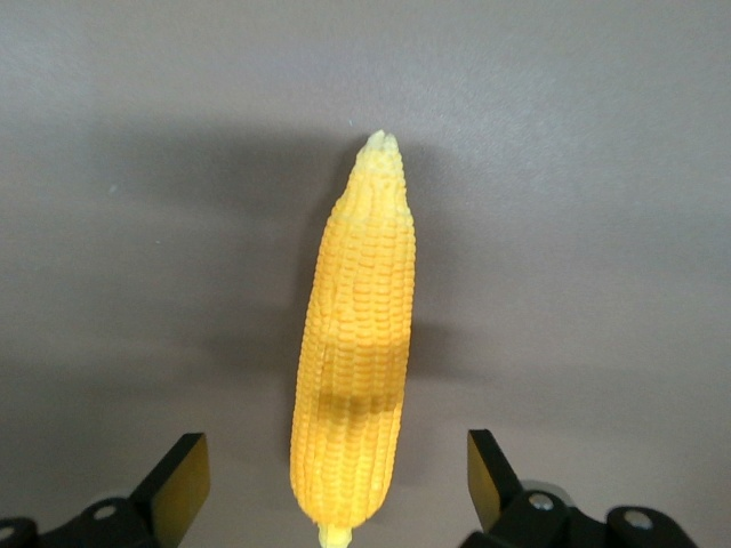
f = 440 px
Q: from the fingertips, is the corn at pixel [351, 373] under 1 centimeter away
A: Nope.
